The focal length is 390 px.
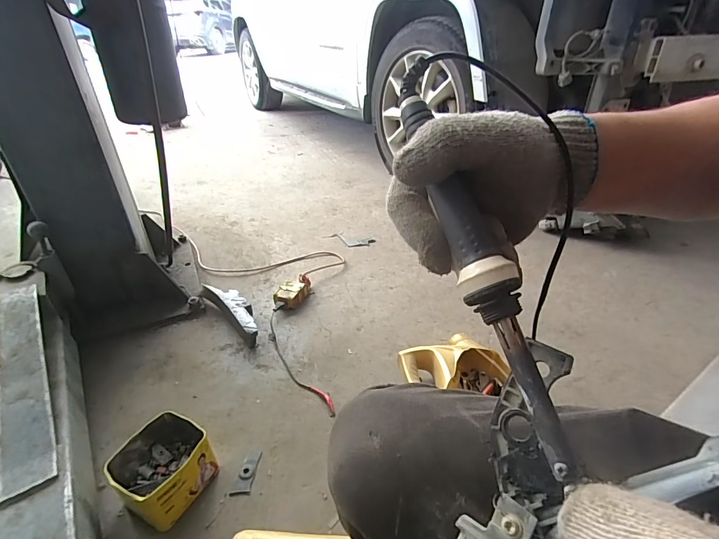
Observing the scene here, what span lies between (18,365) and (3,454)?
17.2cm

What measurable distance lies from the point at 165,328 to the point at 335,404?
0.535m

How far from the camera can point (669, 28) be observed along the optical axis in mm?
1189

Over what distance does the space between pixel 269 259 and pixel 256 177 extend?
3.047ft

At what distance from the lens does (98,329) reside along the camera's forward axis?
0.982 metres

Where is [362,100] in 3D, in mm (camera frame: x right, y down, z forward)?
(15, -869, 1978)

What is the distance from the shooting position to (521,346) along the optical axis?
18.7 cm

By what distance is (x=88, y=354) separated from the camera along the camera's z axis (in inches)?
36.48

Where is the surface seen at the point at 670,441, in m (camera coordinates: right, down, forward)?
(0.198, 0.110, 0.246)

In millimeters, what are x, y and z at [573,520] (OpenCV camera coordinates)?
(66, 77, 118)

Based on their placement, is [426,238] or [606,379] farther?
[606,379]

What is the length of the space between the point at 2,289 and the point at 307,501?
813 millimetres

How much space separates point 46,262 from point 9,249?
787mm

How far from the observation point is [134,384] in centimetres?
86.7

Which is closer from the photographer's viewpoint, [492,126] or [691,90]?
[492,126]

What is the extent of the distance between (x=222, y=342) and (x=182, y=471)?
0.399m

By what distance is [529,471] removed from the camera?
0.650 feet

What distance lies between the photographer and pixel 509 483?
0.201 m

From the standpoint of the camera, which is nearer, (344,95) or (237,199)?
(237,199)

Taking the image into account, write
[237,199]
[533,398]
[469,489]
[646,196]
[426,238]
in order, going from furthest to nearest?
[237,199] > [646,196] > [469,489] > [426,238] > [533,398]

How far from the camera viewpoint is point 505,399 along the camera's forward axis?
0.212 m

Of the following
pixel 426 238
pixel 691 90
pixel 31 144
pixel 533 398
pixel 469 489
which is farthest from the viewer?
pixel 691 90

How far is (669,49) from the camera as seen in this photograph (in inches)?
42.22
